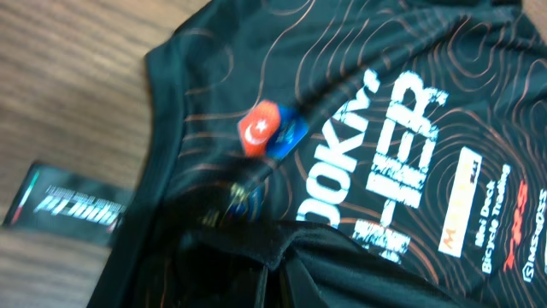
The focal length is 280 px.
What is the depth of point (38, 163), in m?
0.127
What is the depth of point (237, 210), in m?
0.155
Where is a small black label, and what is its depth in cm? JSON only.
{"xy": [69, 205], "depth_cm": 13.1}
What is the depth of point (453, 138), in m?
0.225
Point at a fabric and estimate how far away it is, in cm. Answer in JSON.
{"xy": [350, 110], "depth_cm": 18.9}
